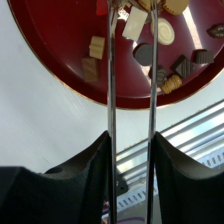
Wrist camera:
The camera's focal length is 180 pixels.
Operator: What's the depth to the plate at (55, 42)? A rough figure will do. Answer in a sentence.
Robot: It's 242 mm away.
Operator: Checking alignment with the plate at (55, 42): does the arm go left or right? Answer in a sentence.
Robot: I'm going with left.
